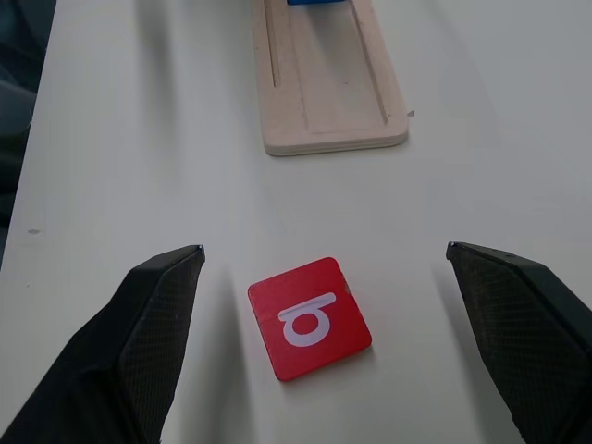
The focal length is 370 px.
1. Which one is closer to the lens, the surface at (380, 279) or the surface at (202, 430), in this image? Answer in JSON.
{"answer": "surface at (202, 430)"}
2. does the camera sit more than 9 centimeters from the surface at (319, 80)
Answer in JSON.
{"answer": true}
3. At what distance from the camera does the surface at (141, 154) appear (centimeters)? Answer in JSON.
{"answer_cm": 15.4}
4. how far away is the surface at (146, 357) from the camera in this shot
(Unit: centimeters) Answer in JSON.
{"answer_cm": 6.4}
5. Can you see whether the surface at (242, 308) or the surface at (226, 169) is farther from the camera? Answer in JSON.
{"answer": "surface at (226, 169)"}
6. What is the Euclidean distance between the surface at (202, 430) and the surface at (226, 169) (centimeters)? Answer in JSON.
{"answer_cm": 9.4}
